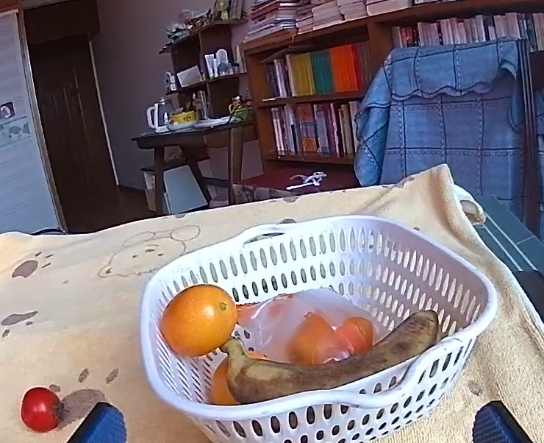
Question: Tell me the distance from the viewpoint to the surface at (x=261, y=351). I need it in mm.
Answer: Approx. 237 mm.

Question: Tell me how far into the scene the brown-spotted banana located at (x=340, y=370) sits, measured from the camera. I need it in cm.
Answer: Approx. 18.7 cm.

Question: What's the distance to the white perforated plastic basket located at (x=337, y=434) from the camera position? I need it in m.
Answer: Approx. 0.175 m.

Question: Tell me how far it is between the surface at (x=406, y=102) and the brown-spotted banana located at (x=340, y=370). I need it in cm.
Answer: Approx. 117.2 cm.

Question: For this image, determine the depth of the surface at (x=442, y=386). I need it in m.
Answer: Approx. 0.187 m.

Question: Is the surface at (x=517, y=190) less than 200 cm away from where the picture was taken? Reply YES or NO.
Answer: YES.

